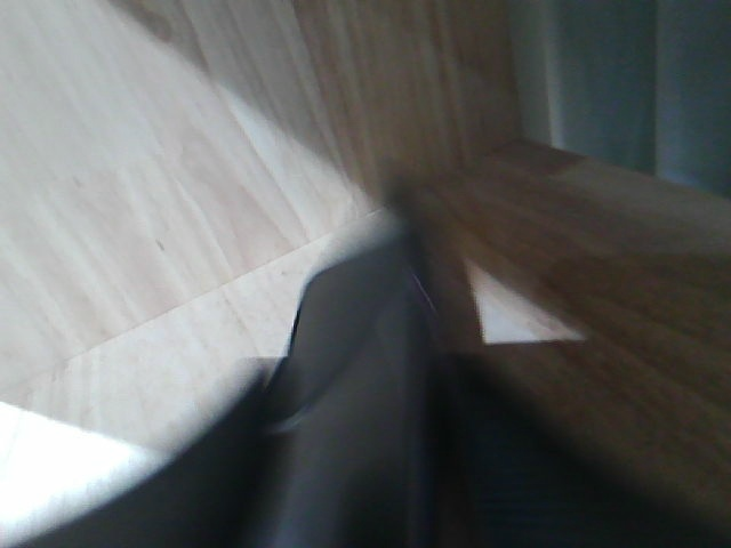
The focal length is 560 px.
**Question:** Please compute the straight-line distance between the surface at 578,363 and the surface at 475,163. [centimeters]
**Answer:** About 15.5 cm

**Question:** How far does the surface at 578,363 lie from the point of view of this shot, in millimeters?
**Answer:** About 185 mm

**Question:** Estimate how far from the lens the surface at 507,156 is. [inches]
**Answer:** About 12.3 in

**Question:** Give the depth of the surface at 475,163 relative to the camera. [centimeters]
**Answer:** About 31.4 cm

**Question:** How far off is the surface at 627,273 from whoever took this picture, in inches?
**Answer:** About 8.4 in

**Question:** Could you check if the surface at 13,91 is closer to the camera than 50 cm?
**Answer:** Yes

